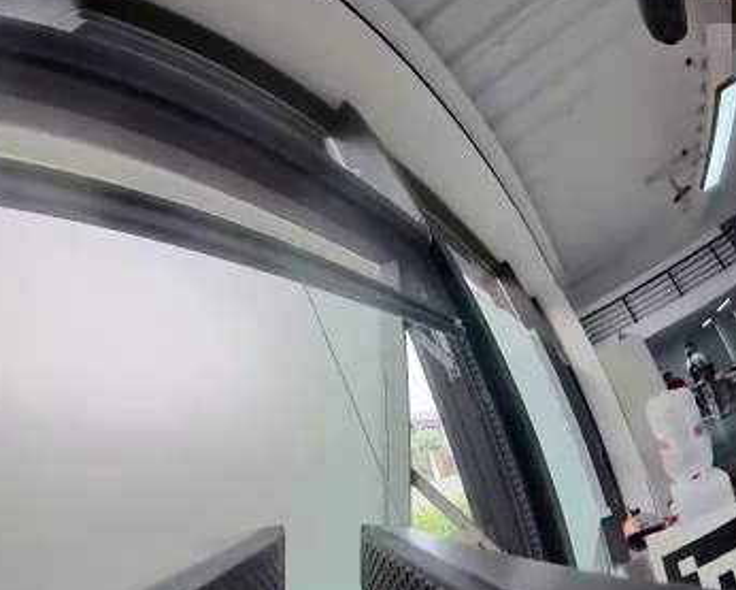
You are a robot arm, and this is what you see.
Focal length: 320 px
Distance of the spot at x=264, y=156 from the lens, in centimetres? 44.9 cm
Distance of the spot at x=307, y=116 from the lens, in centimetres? 115.2 cm
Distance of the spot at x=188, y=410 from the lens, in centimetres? 34.9 cm
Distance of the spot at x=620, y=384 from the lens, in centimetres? 242.4 cm
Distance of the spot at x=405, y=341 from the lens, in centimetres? 69.5 cm
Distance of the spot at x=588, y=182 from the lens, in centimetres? 240.1 cm
